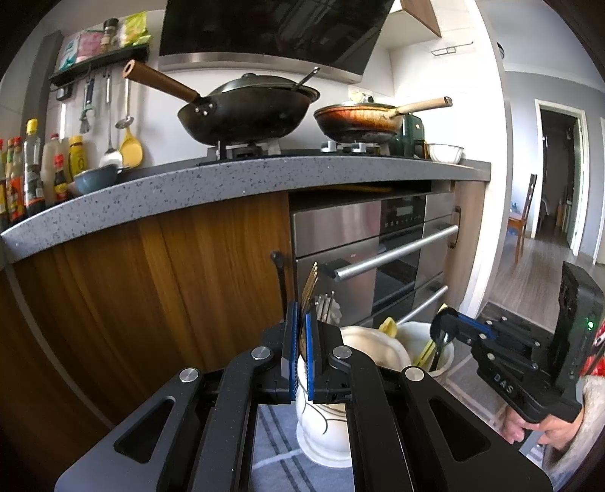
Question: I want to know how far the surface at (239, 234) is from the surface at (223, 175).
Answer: 91 millimeters

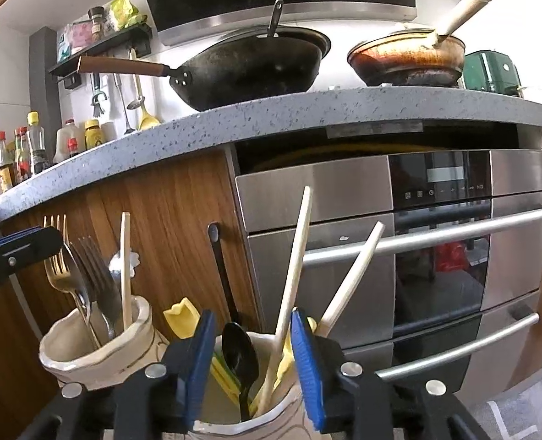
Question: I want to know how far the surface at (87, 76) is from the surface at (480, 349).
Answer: 1373 millimeters

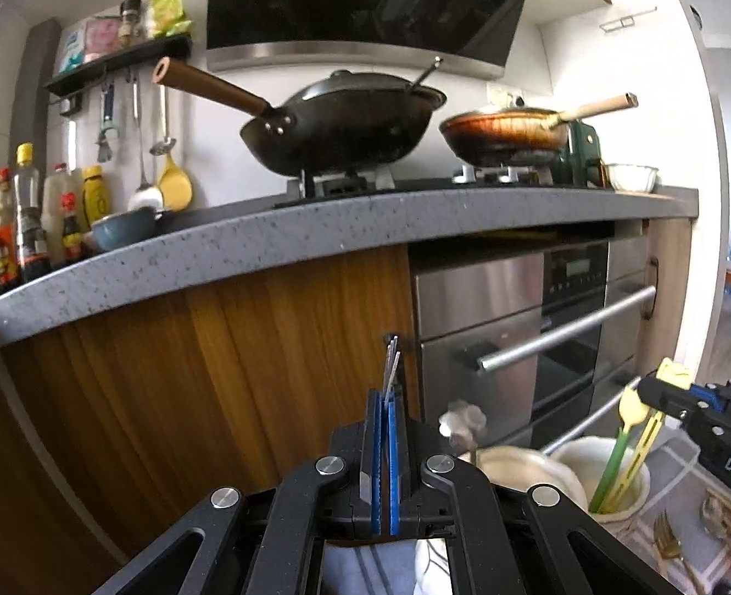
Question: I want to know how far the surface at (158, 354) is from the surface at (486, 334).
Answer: 366 millimeters

